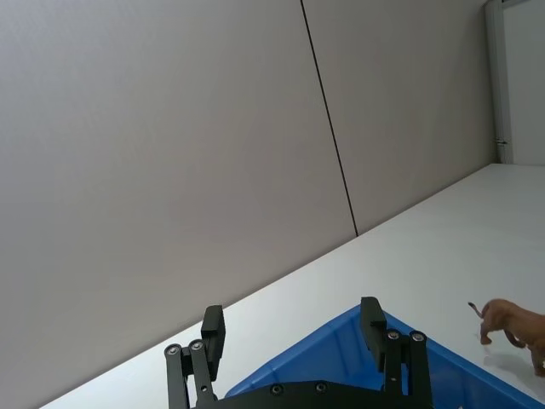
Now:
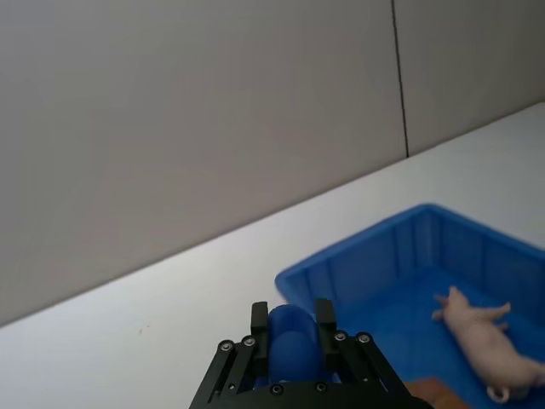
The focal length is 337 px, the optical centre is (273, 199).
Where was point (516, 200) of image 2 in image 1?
[450, 282]
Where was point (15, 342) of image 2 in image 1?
out of view
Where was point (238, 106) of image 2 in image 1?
[192, 207]
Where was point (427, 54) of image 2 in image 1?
[364, 145]
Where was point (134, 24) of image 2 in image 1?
[90, 144]
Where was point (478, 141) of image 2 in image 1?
[418, 216]
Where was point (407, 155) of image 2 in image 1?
[356, 234]
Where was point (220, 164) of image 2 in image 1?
[177, 262]
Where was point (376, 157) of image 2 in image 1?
[328, 238]
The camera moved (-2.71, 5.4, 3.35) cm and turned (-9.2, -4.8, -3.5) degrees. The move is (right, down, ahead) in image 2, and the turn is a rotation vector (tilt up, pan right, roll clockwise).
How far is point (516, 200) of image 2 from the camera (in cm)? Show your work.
In image 1: (450, 282)
Lens distortion: small
Without the rotation = (450, 282) rotated by (9.2, 4.8, 3.5) degrees = (478, 241)
Parallax in y = 241 - 200 = 41 px
Pixels from centre = 241 - 199 = 42 px
Depth = (focal length · move down - pixels from centre · move ahead) / parallax = (337 · 5.4 - 42 · 3.35) / 41 = (1819.8 - 140.7) / 41 = 1679.1 / 41 = 41.0 cm
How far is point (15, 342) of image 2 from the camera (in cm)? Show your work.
In image 1: out of view, so can't triangulate
Depth by eye ≈ 38.1 cm
